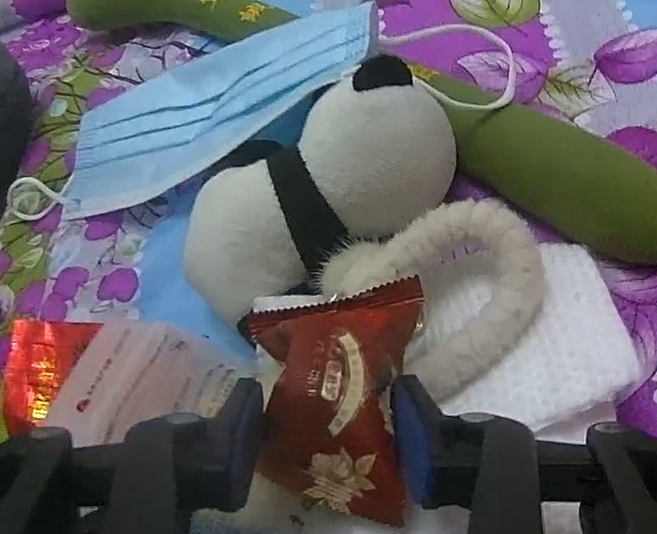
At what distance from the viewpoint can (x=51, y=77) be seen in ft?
1.264

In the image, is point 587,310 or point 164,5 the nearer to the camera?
point 587,310

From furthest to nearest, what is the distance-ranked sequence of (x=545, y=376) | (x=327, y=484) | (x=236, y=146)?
(x=236, y=146)
(x=545, y=376)
(x=327, y=484)

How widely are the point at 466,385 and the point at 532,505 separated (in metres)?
0.101

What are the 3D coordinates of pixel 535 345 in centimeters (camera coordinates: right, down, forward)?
(6.1, 2.3, 17.6)

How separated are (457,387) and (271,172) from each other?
0.091 meters

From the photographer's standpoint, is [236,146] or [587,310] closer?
[587,310]

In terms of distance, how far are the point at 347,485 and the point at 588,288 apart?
93 mm

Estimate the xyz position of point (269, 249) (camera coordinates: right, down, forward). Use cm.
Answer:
(-1.9, -0.6, 20.6)

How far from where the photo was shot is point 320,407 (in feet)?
0.487

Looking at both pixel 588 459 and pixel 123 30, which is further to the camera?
pixel 123 30

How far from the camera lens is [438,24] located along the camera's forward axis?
28.4 cm

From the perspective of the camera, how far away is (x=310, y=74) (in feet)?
0.785

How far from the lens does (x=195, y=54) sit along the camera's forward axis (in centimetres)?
34.6

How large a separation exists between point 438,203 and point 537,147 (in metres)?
0.042

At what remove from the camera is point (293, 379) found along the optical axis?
0.153 metres

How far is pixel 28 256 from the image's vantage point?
308 mm

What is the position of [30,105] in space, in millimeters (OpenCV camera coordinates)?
(-183, -98, 346)

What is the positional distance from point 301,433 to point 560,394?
0.073 m

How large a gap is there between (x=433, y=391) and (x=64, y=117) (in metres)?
0.291

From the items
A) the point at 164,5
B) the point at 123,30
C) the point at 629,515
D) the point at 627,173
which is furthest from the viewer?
the point at 123,30

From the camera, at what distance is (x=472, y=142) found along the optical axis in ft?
0.737

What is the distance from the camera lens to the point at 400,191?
0.655 feet
